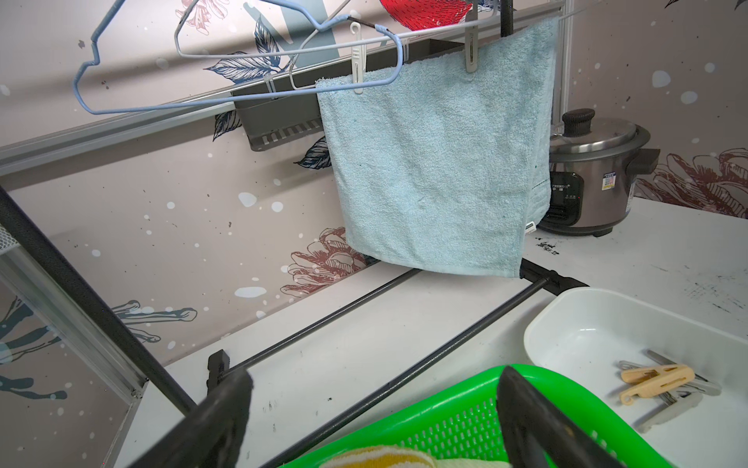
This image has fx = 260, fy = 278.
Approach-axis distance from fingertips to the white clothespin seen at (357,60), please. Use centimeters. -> About 33.3 centimeters
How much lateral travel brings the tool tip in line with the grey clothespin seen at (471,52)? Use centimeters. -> Right: 11.9 centimeters
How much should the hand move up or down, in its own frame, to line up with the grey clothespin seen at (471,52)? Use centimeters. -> Up: 12.3 centimeters
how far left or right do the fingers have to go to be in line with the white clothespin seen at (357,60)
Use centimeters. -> Left: 1.9 centimeters
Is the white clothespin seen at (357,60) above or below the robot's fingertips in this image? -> Above
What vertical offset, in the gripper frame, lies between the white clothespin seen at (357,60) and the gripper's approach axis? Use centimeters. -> Up: 11.7 centimeters
